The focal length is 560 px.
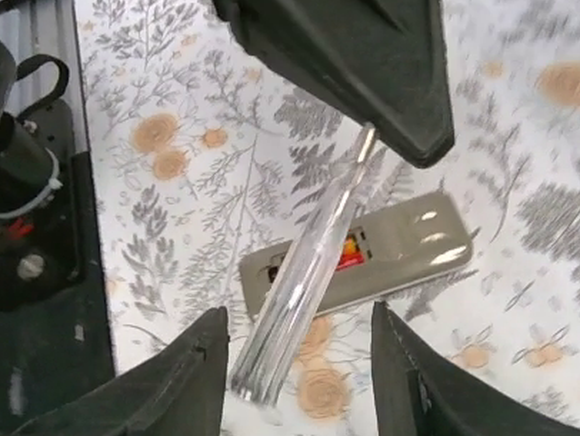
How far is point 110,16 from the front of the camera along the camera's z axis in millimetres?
568

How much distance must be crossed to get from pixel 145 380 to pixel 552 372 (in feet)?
0.780

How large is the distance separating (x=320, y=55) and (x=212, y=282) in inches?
8.79

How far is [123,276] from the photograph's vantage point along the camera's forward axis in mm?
378

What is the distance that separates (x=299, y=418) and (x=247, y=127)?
221 millimetres

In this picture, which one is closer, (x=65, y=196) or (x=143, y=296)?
(x=143, y=296)

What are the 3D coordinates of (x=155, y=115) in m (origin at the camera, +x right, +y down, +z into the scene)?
(-0.109, -0.083, 0.463)

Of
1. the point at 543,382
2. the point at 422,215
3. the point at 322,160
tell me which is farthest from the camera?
the point at 322,160

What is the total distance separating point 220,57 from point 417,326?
0.962 ft

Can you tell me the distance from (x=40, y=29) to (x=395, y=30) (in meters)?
0.542

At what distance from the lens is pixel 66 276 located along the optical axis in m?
0.389

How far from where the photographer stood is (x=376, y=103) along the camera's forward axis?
0.155 m

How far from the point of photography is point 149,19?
1.789 ft

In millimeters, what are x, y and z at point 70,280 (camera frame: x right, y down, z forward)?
(-151, 44, 388)

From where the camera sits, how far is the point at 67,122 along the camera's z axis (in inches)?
19.07

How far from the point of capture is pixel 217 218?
15.09 inches

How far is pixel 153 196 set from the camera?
1.351 ft

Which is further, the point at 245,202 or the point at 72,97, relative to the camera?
the point at 72,97

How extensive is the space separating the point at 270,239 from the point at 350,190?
0.211 metres

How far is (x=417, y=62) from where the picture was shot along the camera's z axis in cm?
15.8

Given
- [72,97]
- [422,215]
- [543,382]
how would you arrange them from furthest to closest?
[72,97] > [422,215] > [543,382]

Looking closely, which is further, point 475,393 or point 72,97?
point 72,97

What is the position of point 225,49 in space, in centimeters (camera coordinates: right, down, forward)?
(-5.5, -14.3, 48.6)
